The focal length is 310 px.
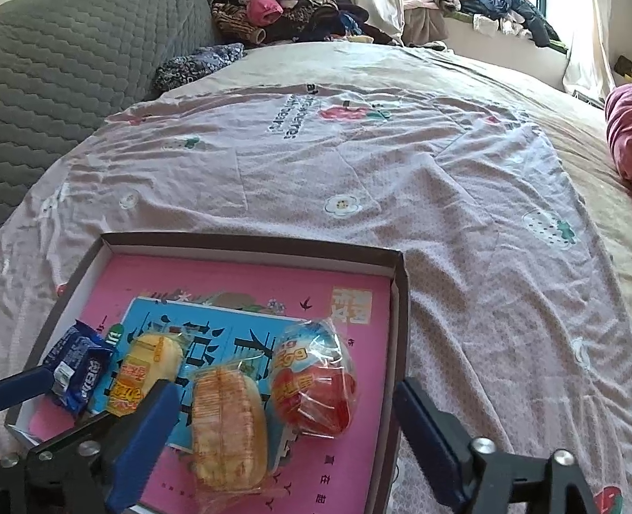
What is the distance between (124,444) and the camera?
6.2 centimetres

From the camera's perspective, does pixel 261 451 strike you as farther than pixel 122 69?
No

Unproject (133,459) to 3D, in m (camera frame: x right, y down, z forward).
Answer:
(-0.049, 0.054, 0.061)

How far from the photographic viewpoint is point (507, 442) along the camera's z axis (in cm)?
15.2

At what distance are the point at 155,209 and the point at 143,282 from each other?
4.21 inches

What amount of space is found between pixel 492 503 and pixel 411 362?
0.545ft

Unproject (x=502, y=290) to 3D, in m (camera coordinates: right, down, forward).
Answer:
(0.163, 0.024, 0.238)

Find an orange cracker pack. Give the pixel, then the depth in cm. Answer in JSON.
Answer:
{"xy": [227, 439], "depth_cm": 14.9}

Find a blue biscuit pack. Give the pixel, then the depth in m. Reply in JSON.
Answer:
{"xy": [76, 367], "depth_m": 0.183}

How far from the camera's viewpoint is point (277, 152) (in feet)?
1.281

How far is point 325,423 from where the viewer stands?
5.53 inches

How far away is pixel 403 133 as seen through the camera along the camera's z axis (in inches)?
16.49

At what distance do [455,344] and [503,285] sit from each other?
0.275ft

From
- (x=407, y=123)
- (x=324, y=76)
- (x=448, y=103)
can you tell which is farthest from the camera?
(x=324, y=76)

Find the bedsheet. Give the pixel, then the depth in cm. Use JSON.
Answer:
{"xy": [392, 171], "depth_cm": 34.2}

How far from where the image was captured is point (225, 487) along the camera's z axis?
0.133 meters

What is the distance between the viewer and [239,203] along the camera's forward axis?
32.9 cm

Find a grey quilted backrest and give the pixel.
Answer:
[12, 94]

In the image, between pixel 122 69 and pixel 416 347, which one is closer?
pixel 416 347

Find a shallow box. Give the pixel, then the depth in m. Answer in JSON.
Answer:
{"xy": [251, 241], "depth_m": 0.263}

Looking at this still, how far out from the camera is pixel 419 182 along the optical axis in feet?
1.063

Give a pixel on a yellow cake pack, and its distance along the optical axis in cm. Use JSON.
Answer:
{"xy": [144, 369], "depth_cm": 18.0}

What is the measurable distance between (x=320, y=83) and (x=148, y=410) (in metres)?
0.686
